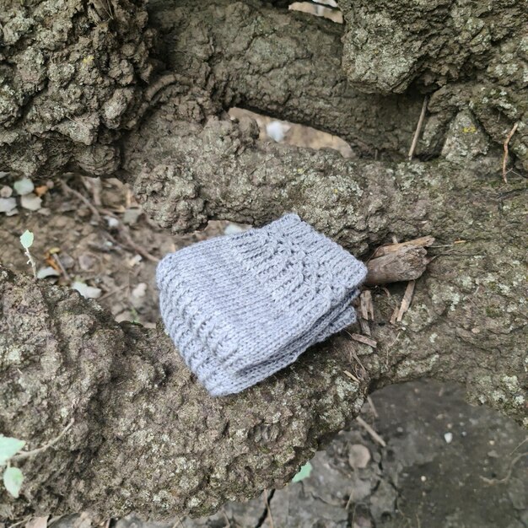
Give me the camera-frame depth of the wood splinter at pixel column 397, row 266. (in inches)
I'd say 19.1 inches.
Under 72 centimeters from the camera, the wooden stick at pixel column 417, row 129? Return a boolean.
True
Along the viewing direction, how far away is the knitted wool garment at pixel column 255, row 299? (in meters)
Somewhere near 0.454 meters.
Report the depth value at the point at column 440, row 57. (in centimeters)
Close to 46.8 centimeters.
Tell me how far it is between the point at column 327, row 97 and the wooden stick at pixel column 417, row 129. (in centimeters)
My estimate is 6.9 centimeters.
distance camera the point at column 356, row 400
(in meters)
About 0.483 meters from the camera.
